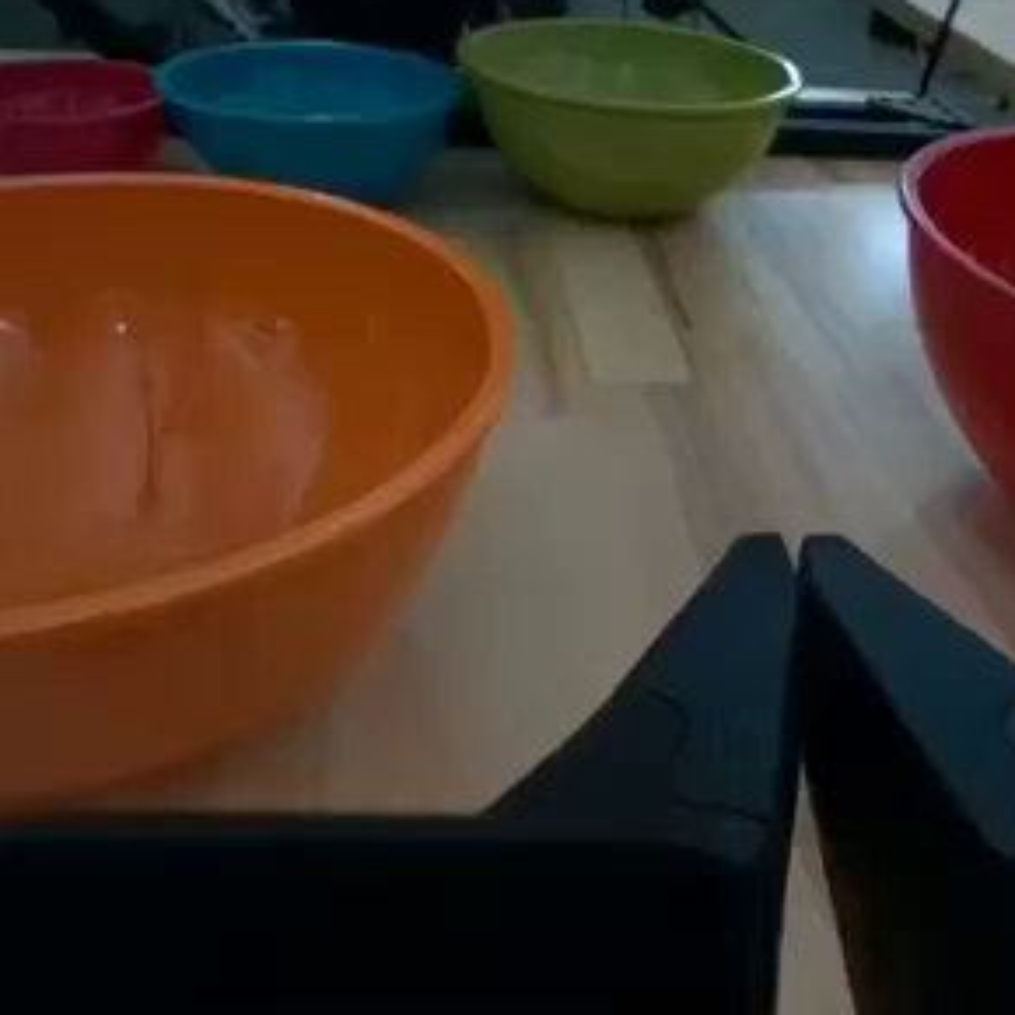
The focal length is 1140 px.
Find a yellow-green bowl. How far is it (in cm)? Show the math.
Pixel: (649, 120)
Edge pixels: (488, 119), (778, 119)
Size in pixels = 778 - 488 = 290 px
Real size ≈ 15.3 cm
Distance from the camera = focal length * real size / size in pixels = 1140 * 15.3 / 290 = 60.1 cm
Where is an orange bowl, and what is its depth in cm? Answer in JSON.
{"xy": [19, 442], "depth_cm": 32.4}
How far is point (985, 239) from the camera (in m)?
0.442
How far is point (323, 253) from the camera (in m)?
0.339
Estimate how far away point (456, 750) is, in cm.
29.7
